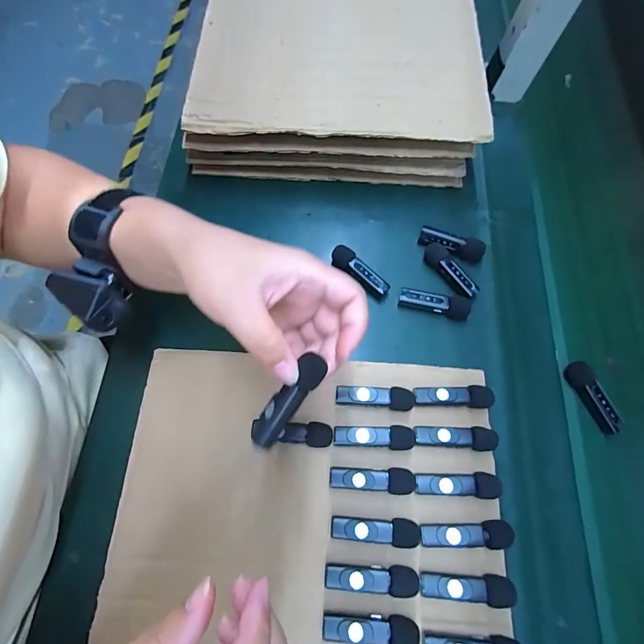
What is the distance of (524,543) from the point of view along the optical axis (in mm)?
281

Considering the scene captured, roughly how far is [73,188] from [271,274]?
0.620 feet

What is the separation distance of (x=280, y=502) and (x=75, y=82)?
1812 mm

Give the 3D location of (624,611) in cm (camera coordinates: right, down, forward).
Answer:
(63.5, 60.8, 76.7)

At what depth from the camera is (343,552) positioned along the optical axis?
10.71 inches

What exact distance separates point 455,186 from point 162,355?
1.138ft

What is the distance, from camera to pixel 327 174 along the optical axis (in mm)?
397

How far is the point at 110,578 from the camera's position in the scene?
263 mm

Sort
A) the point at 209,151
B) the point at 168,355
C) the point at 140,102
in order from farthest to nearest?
1. the point at 140,102
2. the point at 209,151
3. the point at 168,355

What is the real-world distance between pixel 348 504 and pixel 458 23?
1.614ft

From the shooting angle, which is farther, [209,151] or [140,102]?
[140,102]

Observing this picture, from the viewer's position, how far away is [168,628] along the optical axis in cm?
15.9

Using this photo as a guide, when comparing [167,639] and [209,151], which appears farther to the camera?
[209,151]

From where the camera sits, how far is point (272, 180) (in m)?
0.408

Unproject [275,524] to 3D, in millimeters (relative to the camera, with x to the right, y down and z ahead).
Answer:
(-36, 158, 284)

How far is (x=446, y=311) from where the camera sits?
33.9cm

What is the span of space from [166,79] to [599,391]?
174.4cm

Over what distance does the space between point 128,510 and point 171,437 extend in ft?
0.197

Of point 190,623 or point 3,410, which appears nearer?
point 190,623

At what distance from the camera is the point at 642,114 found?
0.676 meters

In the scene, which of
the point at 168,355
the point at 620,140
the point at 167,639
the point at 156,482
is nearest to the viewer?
the point at 167,639

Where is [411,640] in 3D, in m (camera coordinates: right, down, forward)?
(0.061, 0.215, 0.247)

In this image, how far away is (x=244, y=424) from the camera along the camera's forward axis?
1.029 ft
